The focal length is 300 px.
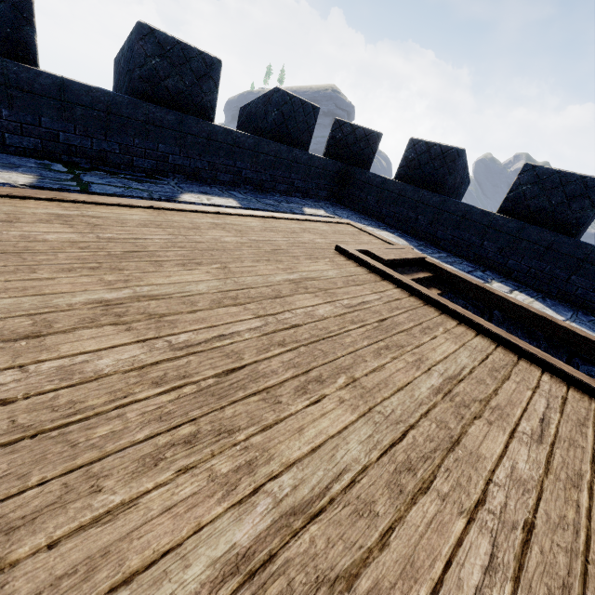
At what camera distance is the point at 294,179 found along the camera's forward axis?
279 inches

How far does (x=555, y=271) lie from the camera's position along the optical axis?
5.25 metres

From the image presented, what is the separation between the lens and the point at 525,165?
5570 millimetres

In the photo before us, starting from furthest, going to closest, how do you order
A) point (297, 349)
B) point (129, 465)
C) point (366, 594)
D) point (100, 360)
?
point (297, 349) > point (100, 360) > point (129, 465) > point (366, 594)

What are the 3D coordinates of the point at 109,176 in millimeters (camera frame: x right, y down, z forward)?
(-2642, -1703, 4176)

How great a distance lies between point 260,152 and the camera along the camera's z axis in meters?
6.16

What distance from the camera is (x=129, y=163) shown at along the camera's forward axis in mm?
4766

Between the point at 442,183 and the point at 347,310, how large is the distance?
5621 mm

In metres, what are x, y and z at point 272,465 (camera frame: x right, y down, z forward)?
(-0.10, 0.65, 1.16)

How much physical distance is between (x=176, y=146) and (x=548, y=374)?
589cm

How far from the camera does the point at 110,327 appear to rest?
157 cm

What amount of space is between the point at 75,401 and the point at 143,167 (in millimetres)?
4847

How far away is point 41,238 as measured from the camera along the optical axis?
7.14 ft

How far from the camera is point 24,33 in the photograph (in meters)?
3.60

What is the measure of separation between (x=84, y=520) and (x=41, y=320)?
105 cm

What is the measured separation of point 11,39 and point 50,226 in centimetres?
314

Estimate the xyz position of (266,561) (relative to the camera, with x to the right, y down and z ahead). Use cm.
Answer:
(-9, 80, 91)

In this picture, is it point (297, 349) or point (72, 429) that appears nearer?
point (72, 429)

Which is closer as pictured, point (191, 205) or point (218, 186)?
point (191, 205)

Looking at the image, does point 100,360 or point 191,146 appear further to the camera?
point 191,146

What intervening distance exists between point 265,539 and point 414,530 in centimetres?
56

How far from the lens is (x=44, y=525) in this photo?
82 centimetres

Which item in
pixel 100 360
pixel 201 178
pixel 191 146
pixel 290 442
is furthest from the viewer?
pixel 201 178
